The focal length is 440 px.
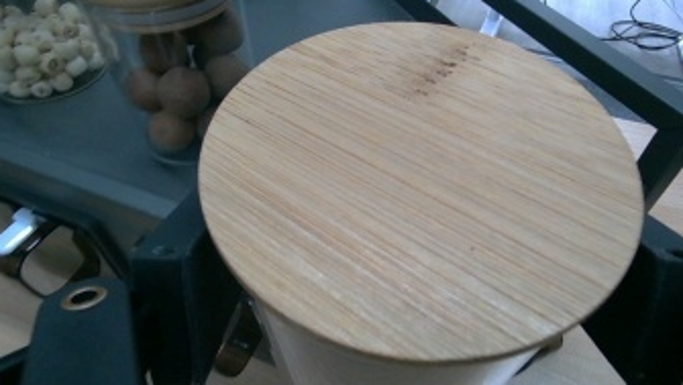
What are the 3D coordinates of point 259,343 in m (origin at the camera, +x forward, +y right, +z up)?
(0.229, -0.041, -0.076)

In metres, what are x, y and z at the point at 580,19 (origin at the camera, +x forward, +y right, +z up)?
(1.845, 1.028, 0.747)

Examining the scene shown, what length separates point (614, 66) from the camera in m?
0.17

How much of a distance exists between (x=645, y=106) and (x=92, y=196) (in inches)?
8.42

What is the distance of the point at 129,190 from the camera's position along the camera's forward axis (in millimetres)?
174

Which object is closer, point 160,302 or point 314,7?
point 160,302

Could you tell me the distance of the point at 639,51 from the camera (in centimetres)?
168.2

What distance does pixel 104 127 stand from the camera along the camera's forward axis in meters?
0.23

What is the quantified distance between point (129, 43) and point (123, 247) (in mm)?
93

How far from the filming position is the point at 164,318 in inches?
2.73

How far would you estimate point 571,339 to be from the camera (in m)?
0.27

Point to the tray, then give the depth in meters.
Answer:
(323,1), 0.318 meters

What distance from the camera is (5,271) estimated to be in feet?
0.67

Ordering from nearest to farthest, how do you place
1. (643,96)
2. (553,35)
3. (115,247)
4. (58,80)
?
(643,96), (553,35), (115,247), (58,80)

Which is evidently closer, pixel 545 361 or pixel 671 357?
pixel 671 357

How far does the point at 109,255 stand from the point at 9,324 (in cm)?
13.2

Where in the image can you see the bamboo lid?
[418,180]

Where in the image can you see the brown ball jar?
[164, 31]

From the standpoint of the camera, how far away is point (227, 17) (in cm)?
17.3

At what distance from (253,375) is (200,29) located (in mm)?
189
